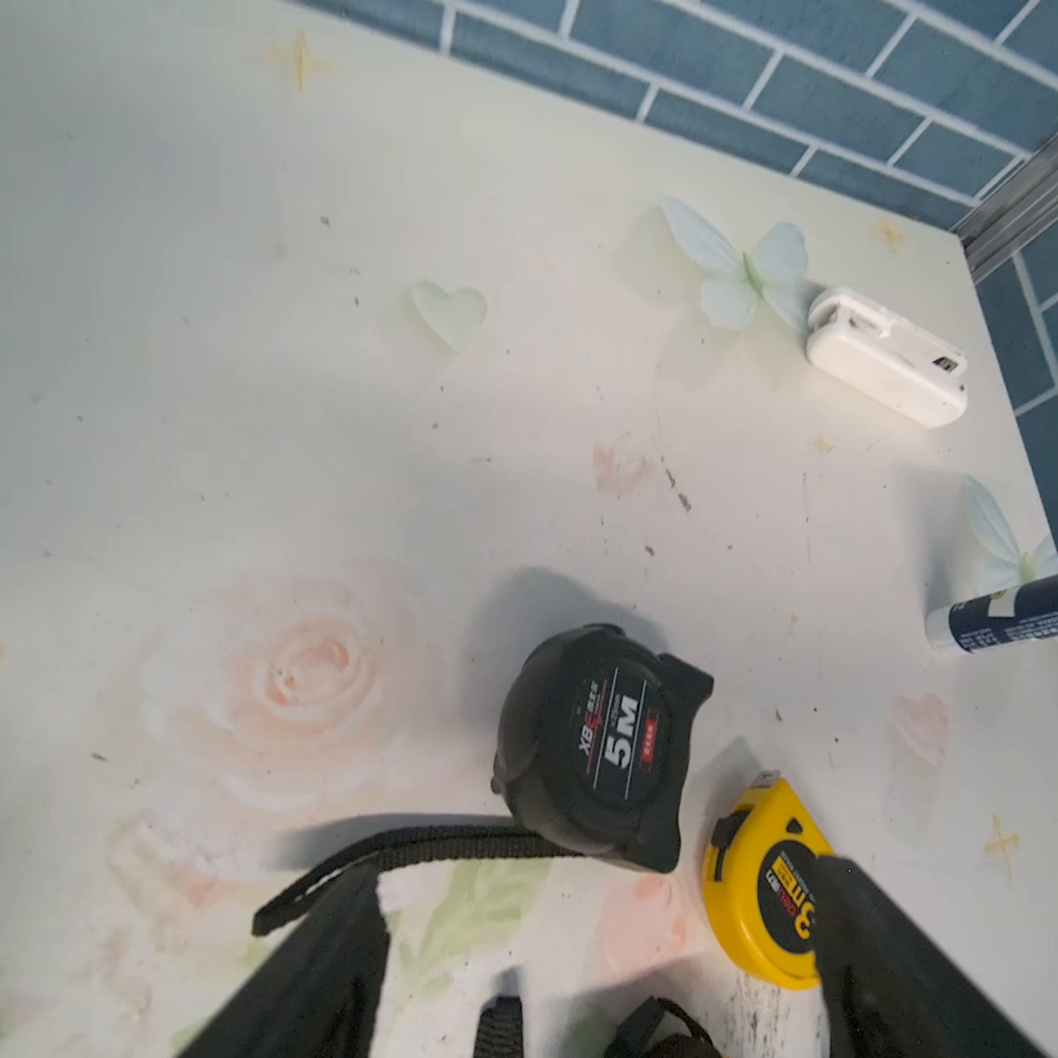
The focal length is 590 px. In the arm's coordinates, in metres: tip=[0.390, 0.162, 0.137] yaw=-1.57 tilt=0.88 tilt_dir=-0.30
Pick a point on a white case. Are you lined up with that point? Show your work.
White case: pixel (867, 343)
Where the gripper would land if lowered vertically: (461, 835)
Offset right in the picture ≈ 0.204 m
Offset up in the picture ≈ 0.236 m
Picture right, in the arm's axes = (cos(yaw), sin(yaw)) = (cos(-1.57), sin(-1.57)) = (0.001, -1.000)
Picture up, in the arm's axes = (-sin(yaw), cos(yaw)) = (1.000, 0.001)
Move = offset right × picture right + offset up × picture up = 0.204 × (0.001, -1.000) + 0.236 × (1.000, 0.001) = (0.236, -0.204) m
New position = tip + move = (0.390, 0.162) + (0.236, -0.204) = (0.626, -0.042) m
Length of the move = √(0.236² + (-0.204)²) = 0.312 m
Lined up (within 0.02 m)? 0.312 ≥ 0.02, so no
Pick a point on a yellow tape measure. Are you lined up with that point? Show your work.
Yellow tape measure: pixel (766, 839)
Where the gripper would land if lowered vertically: (461, 835)
Offset right in the picture ≈ 0.111 m
Offset up in the picture ≈ -0.001 m
Picture right, in the arm's axes = (cos(yaw), sin(yaw)) = (cos(-1.57), sin(-1.57)) = (0.001, -1.000)
Picture up, in the arm's axes = (-sin(yaw), cos(yaw)) = (1.000, 0.001)
Move = offset right × picture right + offset up × picture up = 0.111 × (0.001, -1.000) + (-0.001) × (1.000, 0.001) = (-0.001, -0.111) m
New position = tip + move = (0.390, 0.162) + (-0.001, -0.111) = (0.389, 0.051) m
Length of the move = √((-0.001)² + (-0.111)²) = 0.111 m
Lined up (within 0.02 m)? 0.111 ≥ 0.02, so no
